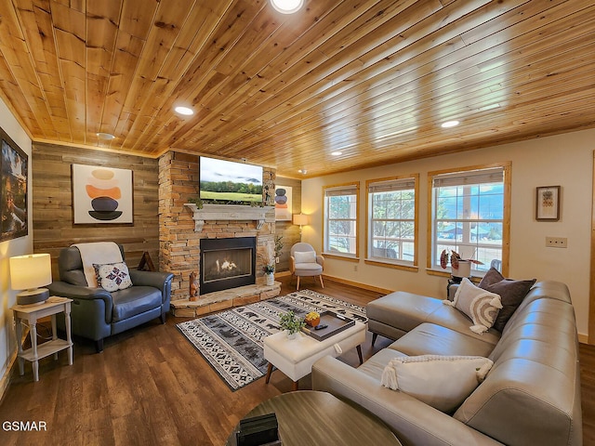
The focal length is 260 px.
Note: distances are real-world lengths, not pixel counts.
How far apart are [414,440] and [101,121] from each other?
12.1 feet

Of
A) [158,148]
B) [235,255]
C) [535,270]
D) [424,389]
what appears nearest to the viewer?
[424,389]

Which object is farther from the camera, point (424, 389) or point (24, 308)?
point (24, 308)

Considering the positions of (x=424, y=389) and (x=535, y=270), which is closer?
(x=424, y=389)

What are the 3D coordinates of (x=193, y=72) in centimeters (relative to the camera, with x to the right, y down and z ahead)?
(-74, -107, 182)

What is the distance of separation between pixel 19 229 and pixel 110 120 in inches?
55.7

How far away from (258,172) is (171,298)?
248 cm

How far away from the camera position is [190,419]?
1.79 meters

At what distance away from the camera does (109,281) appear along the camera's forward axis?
3.17m

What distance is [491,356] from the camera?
1.59m

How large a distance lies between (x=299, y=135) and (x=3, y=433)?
3.48 m

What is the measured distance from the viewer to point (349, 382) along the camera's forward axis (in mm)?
1270

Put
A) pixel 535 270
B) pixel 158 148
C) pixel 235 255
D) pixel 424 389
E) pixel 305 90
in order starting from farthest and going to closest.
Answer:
pixel 235 255 > pixel 158 148 > pixel 535 270 > pixel 305 90 > pixel 424 389

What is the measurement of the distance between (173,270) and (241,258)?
116 cm

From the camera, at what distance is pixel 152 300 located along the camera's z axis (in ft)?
10.3

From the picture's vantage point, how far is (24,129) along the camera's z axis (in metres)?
2.95

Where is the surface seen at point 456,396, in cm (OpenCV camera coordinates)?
(71, 77, 114)

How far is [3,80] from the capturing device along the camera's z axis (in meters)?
1.95

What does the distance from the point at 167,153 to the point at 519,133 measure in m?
4.74

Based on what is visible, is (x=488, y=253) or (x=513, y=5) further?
(x=488, y=253)

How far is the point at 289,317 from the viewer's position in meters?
2.15

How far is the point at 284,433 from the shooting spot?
3.40 ft

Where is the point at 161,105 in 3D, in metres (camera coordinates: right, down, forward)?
(-1.25, -1.08, 2.35)
